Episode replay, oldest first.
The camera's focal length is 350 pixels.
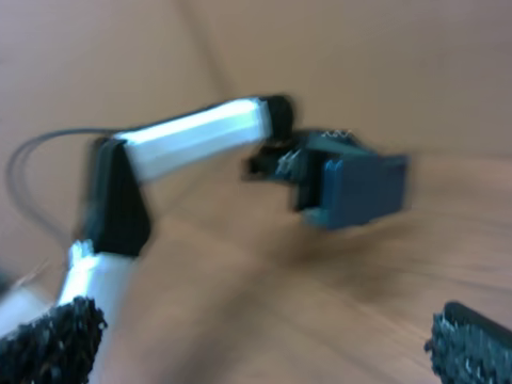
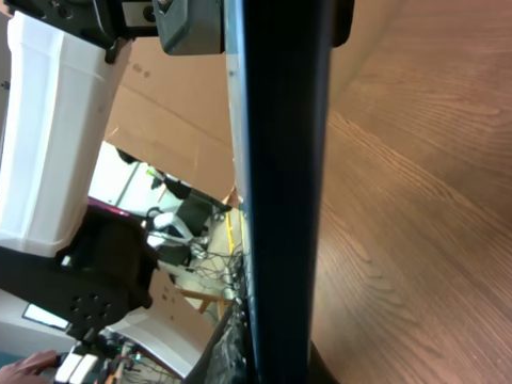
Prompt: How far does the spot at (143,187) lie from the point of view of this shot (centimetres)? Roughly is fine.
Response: It's 407 cm away.

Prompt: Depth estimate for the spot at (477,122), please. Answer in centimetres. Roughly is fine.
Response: That's 49 cm.

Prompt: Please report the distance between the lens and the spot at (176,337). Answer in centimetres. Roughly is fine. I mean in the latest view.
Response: Depth: 36 cm.

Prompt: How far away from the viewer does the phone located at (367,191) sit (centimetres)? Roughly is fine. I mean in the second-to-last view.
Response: Depth: 37 cm.

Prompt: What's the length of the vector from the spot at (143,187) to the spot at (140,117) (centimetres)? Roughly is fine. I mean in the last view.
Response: It comes to 331 cm.

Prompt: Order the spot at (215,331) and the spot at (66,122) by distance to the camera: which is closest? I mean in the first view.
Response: That's the spot at (215,331).

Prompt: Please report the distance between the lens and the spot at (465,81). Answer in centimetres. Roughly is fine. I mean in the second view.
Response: Depth: 54 cm.

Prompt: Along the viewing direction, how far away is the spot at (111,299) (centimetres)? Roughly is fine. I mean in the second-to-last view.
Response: That's 40 cm.

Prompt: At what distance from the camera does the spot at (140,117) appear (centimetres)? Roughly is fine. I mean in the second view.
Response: Around 91 cm.

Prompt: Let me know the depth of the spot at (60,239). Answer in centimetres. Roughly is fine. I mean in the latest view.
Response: Its depth is about 29 cm.

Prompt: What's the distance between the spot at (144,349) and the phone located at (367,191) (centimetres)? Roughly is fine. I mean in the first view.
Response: roughly 52 cm

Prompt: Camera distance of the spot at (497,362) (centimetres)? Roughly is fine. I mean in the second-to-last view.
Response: Roughly 7 cm from the viewpoint.

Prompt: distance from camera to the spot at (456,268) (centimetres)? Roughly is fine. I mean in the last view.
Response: Close to 42 cm.

